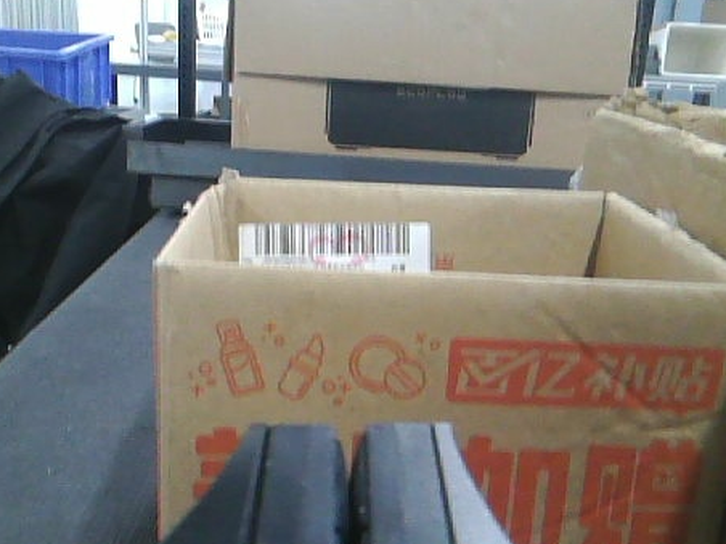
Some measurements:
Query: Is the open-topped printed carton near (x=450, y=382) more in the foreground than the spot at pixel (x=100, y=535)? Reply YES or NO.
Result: YES
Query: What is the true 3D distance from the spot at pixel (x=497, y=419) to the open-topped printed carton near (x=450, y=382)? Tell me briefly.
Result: About 0.02 m apart.
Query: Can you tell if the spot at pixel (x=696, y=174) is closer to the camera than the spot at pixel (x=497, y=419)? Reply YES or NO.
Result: NO
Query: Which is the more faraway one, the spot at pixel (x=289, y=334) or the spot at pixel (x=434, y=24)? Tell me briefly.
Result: The spot at pixel (x=434, y=24) lies farther out.
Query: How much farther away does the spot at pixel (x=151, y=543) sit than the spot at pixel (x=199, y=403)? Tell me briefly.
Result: The spot at pixel (x=151, y=543) sits 0.10 m further back.
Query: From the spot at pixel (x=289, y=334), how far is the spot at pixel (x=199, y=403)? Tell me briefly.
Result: Looks like 0.04 m.
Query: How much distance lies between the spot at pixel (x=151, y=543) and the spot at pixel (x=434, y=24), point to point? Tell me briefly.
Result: Around 0.69 m, point to point.
